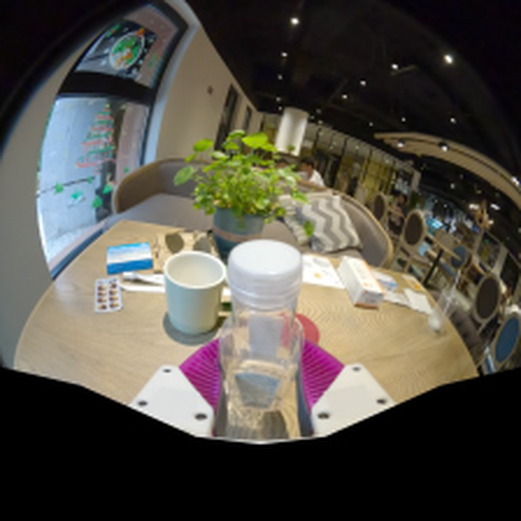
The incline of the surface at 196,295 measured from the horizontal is 88°.
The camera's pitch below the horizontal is 30°.
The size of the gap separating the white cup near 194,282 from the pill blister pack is 9.1 cm.
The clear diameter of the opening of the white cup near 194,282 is 7.9 cm.
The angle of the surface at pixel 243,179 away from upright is 45°.
